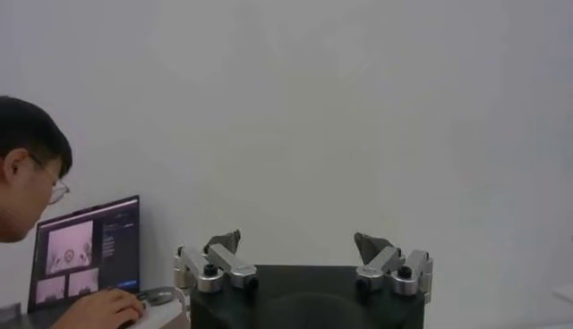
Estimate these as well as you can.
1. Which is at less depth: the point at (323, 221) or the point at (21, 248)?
point at (323, 221)
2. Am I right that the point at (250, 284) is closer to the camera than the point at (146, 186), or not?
Yes.
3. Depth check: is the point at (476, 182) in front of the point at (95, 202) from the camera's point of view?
Yes.
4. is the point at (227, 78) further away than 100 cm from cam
No.
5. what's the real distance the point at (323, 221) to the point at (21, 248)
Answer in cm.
90
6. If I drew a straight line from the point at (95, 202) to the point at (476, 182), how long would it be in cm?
95
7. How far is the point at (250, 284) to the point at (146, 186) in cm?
71
